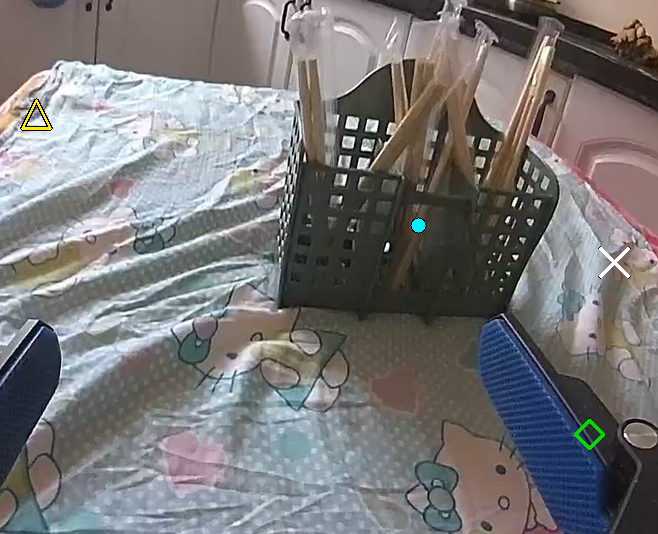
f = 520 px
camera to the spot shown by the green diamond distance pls 0.077 meters
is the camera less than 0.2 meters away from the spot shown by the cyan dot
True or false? false
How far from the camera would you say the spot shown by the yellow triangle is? 0.503 meters
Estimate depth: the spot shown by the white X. 0.475 meters
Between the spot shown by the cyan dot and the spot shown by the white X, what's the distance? 0.285 meters
